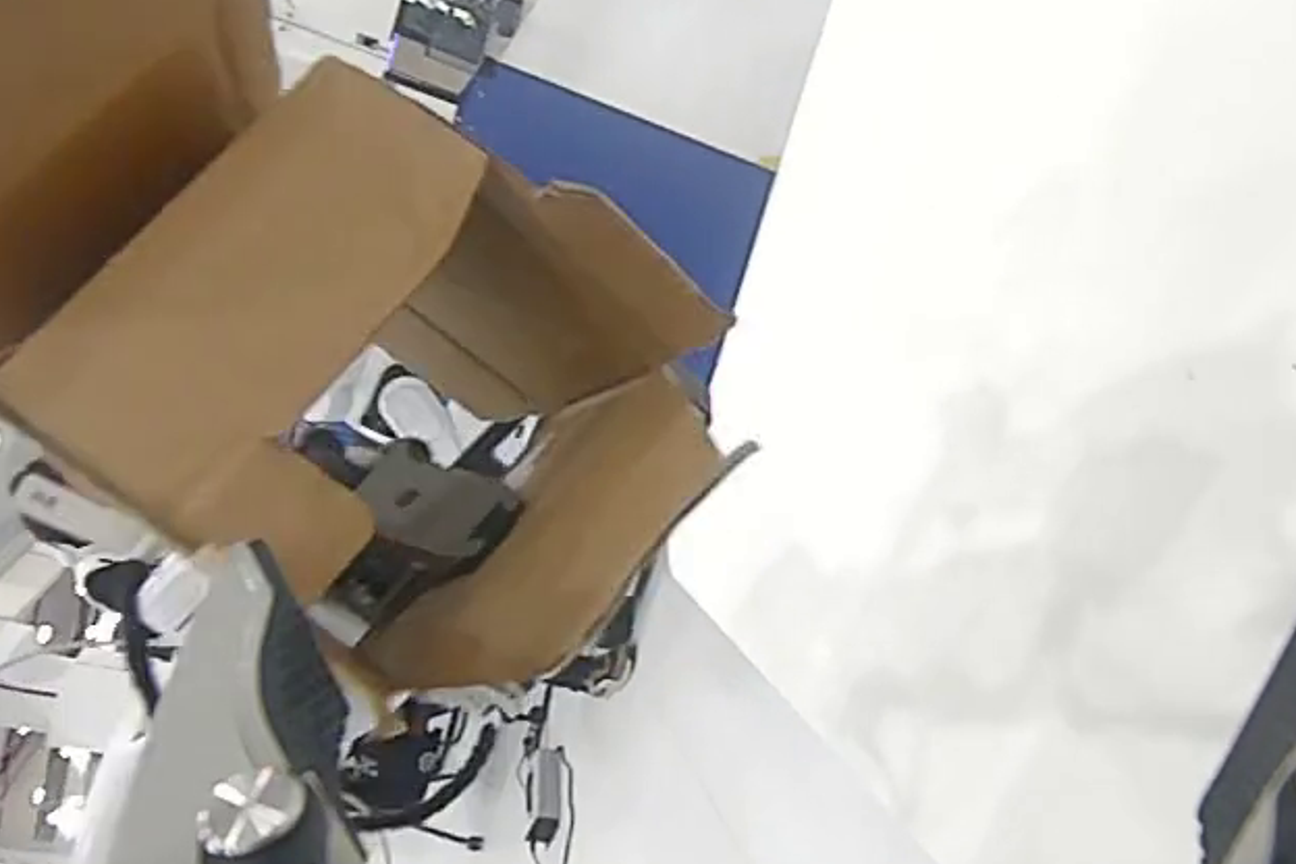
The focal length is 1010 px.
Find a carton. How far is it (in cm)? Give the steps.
Location: (150, 252)
Opposite edges: (127, 505), (418, 108)
Span in the image = √((418 - 127)² + (505 - 108)²) = 492 px
Actual span ≈ 8.2 cm
Depth = focal length · actual span / span in the image = 1010 · 8.2 / 492 = 16.8 cm
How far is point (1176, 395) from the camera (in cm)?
32.2
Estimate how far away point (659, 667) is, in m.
2.696
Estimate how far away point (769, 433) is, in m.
0.607
